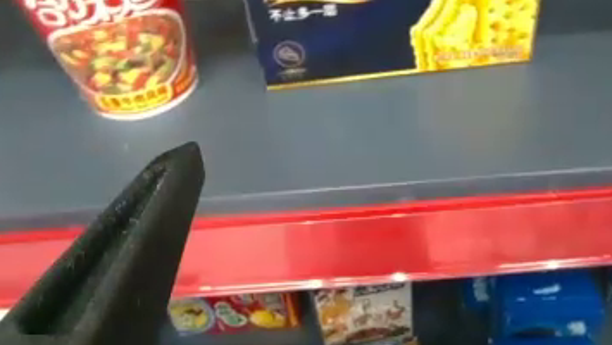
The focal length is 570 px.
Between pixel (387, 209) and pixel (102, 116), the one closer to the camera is pixel (387, 209).
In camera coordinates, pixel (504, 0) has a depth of 29.8 cm.
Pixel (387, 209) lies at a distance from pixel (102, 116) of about 17.6 cm.
